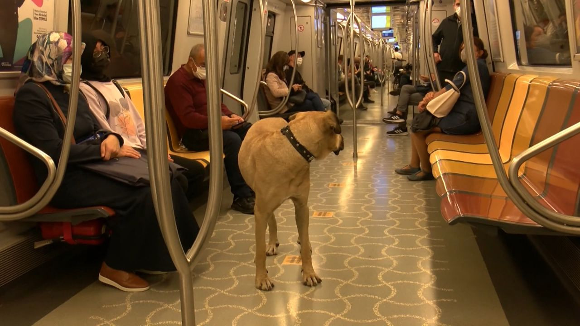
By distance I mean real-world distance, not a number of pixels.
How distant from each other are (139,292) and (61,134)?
0.97 metres

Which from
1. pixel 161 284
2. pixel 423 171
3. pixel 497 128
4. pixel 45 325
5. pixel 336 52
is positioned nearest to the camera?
pixel 45 325

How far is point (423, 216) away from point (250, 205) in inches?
54.7

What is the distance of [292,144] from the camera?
9.11 feet

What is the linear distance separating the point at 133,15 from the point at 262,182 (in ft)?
8.41

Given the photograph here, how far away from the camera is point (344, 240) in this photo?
3562 millimetres

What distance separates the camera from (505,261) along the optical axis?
3.08m

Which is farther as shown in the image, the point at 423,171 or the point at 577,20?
the point at 423,171

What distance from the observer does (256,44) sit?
330 inches

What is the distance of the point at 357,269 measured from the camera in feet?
10.0

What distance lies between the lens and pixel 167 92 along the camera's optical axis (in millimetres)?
4613

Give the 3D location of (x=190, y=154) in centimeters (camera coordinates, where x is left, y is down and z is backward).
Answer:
(86, -8, -459)

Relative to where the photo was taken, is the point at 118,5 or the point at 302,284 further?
the point at 118,5

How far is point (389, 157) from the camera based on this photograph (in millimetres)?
6617

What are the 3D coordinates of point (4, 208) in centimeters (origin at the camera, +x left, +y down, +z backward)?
(141, 23, -262)

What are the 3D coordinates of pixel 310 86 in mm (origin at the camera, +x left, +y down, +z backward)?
(-394, -1502, -10336)

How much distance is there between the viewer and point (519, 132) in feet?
11.1

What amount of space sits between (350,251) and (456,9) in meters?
4.09

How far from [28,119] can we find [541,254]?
9.76 feet

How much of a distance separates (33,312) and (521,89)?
10.7 feet

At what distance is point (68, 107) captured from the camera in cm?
245

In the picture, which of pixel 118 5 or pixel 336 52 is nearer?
pixel 118 5

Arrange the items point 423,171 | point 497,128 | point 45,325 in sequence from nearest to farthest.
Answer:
point 45,325
point 497,128
point 423,171
